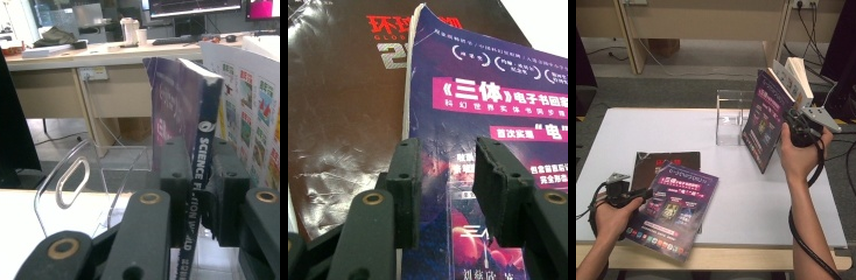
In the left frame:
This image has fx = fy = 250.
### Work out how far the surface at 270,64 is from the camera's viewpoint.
About 15.3 cm from the camera.

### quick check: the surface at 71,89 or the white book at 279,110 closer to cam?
That would be the white book at 279,110.

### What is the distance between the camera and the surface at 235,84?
Looks like 21.6 cm.

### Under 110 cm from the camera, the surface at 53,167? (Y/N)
N

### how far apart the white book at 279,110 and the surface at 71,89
It comes to 165.9 cm.

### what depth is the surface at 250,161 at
Its depth is about 20.9 cm.

